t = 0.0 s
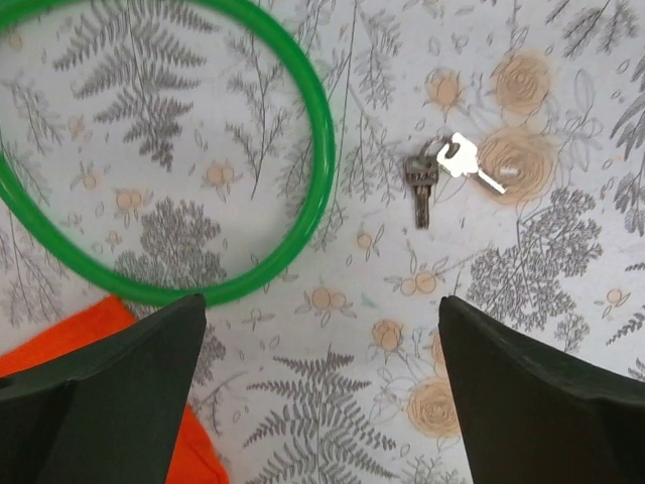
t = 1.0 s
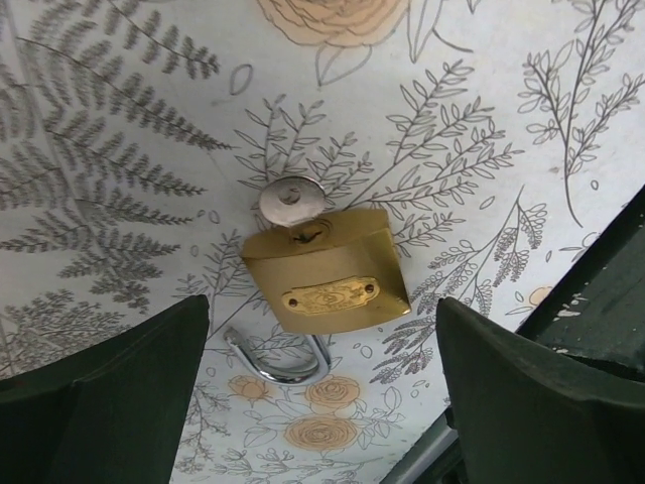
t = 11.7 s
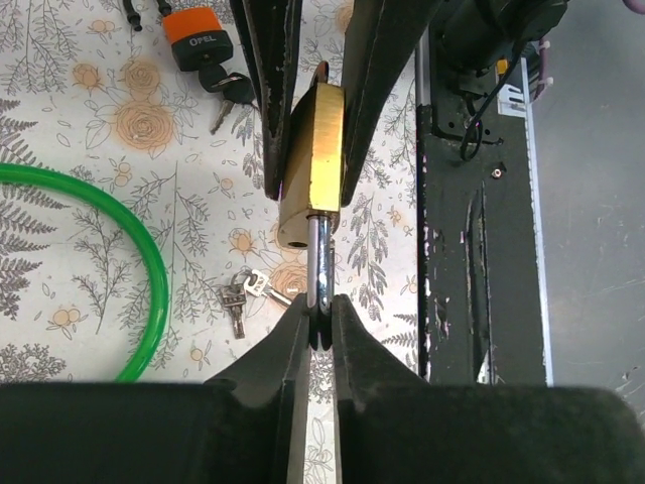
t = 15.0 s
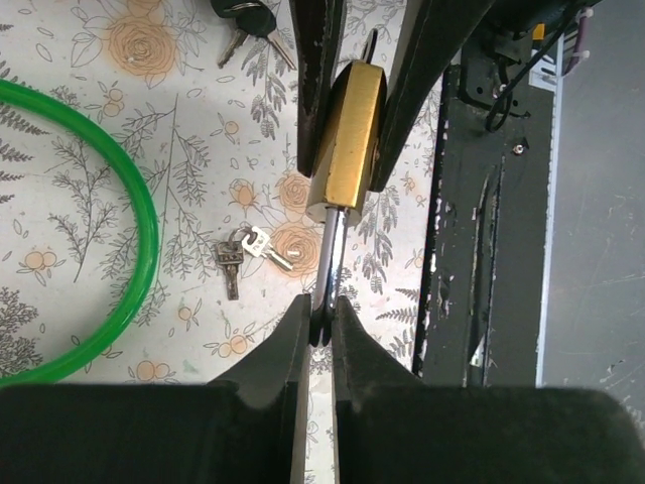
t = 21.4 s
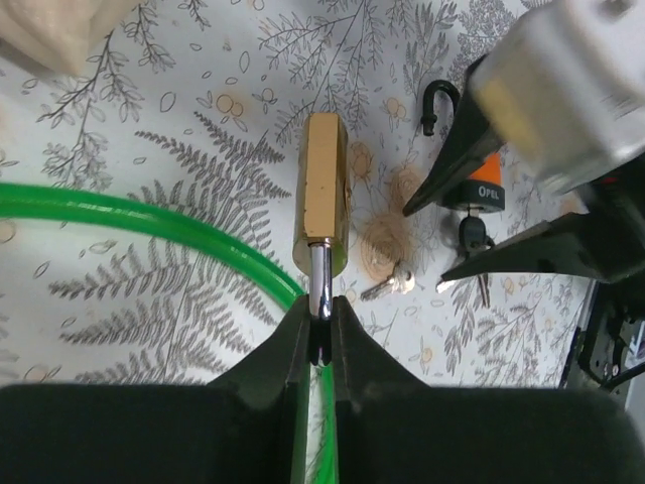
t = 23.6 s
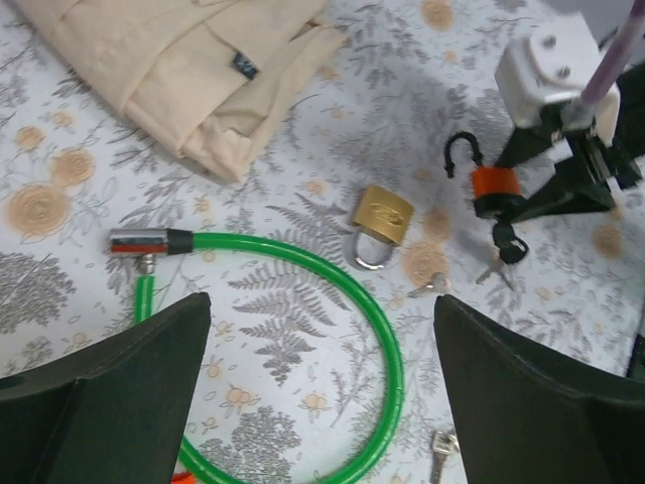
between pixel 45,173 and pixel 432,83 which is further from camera Pixel 432,83
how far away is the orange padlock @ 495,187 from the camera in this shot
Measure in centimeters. About 36.3 cm
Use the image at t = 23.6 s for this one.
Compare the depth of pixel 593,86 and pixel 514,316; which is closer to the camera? Pixel 593,86
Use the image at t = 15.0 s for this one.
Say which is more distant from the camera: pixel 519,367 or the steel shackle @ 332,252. Pixel 519,367
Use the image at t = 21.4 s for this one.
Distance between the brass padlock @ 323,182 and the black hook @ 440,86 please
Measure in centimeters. About 19.9 cm
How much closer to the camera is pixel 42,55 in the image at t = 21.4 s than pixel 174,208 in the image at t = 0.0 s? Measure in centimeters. 11.1 cm
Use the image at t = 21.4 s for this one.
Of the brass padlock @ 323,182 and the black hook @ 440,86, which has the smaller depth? The brass padlock
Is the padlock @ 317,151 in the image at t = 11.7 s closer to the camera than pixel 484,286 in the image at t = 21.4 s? Yes
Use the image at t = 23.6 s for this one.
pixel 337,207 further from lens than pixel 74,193 Yes
